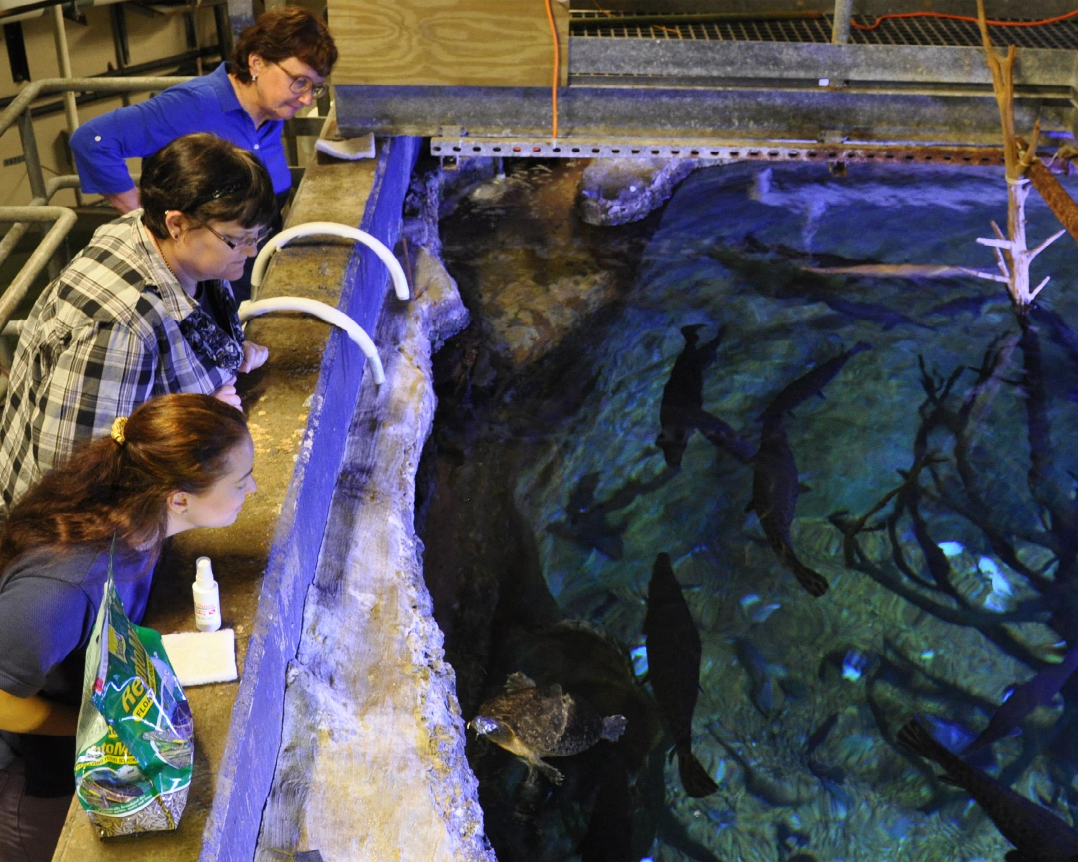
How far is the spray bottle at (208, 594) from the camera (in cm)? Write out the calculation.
Edges: (202, 556), (209, 632)
True size ~ 18.7 cm
Size in the image = sqrt((209 - 202)**2 + (632 - 556)**2) = 76 px
Focal length ~ 980 px
Distance from the camera = focal length * true size / size in the image = 980 * 18.7 / 76 = 241.1 cm
